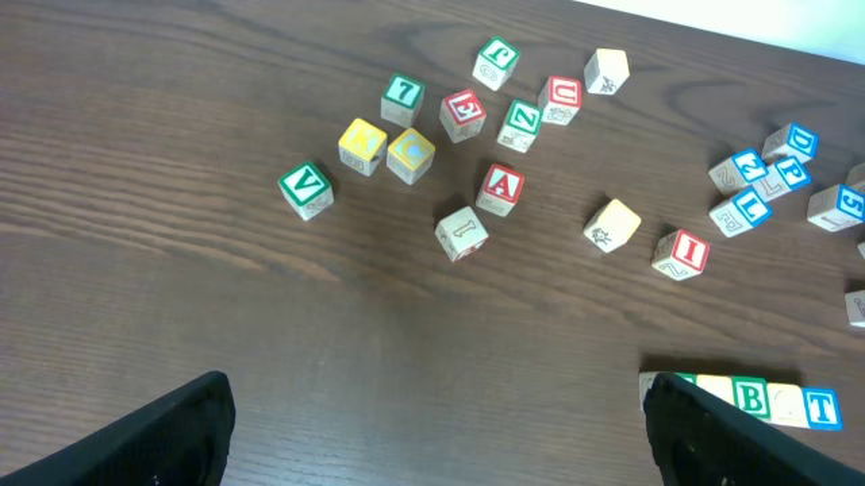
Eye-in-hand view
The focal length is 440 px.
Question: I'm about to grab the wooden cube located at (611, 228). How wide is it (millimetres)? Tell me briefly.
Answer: Something like 33 mm.

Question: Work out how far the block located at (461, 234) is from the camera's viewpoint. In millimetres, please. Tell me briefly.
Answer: 345 mm or so.

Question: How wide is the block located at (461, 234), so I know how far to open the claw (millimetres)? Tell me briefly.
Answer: Around 34 mm, I'd say.

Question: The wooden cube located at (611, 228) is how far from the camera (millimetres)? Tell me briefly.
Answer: Maybe 365 mm.

